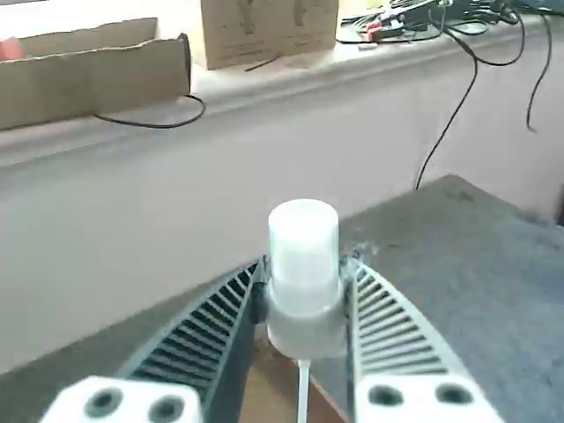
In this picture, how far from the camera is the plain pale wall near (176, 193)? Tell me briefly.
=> The camera sees the plain pale wall near (176, 193) at a depth of 48.5 cm.
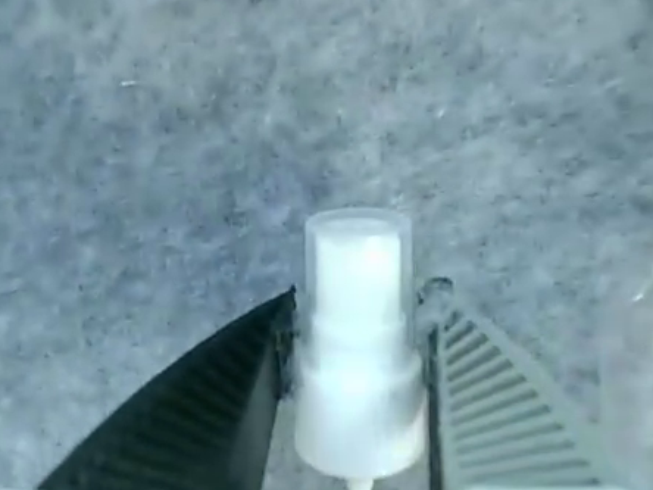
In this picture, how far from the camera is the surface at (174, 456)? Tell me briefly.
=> The camera sees the surface at (174, 456) at a depth of 9.2 cm.
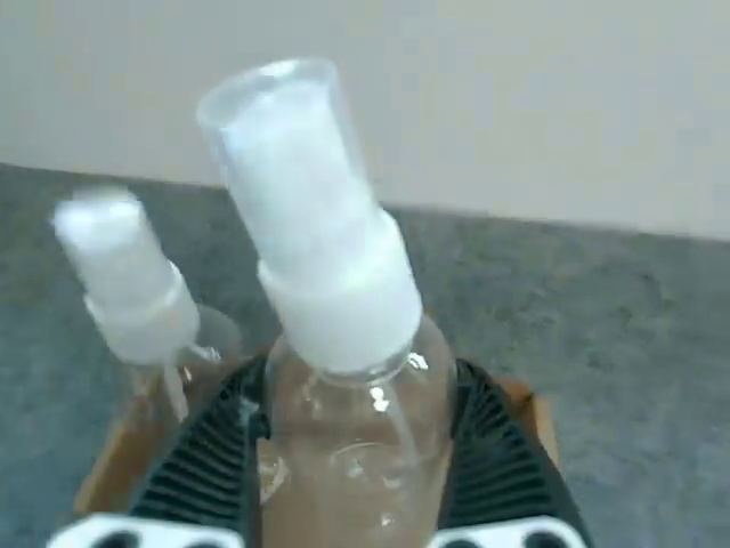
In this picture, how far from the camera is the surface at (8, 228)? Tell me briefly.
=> The camera sees the surface at (8, 228) at a depth of 31.1 cm.
